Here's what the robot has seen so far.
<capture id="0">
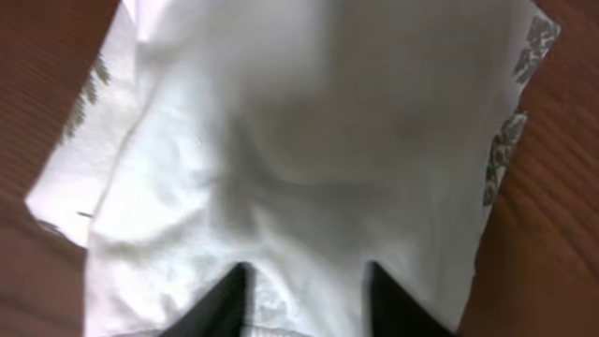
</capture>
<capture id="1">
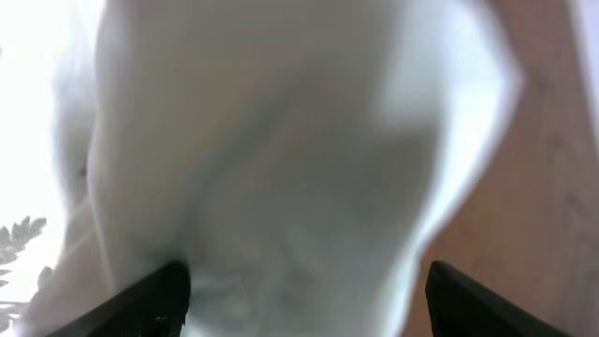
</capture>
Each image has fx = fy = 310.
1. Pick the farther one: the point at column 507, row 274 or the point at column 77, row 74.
The point at column 507, row 274.
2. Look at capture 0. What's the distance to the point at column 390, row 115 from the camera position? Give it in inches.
The camera is 7.8 in from the point at column 390, row 115.
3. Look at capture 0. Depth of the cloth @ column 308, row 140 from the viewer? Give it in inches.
I'd estimate 7.7 in.
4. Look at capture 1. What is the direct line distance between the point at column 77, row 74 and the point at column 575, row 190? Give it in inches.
Around 22.2 in.
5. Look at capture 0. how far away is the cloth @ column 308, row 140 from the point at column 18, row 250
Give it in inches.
~8.6 in
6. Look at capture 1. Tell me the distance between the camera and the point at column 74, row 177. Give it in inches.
5.3 in, roughly.
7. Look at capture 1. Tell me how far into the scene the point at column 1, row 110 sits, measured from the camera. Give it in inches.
Estimated at 4.7 in.
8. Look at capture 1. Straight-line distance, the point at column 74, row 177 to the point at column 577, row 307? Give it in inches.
Somewhere around 28.2 in.
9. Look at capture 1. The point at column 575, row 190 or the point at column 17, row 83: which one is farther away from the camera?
The point at column 575, row 190 is deeper.
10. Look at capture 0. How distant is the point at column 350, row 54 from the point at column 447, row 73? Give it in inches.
The distance is about 2.6 in.
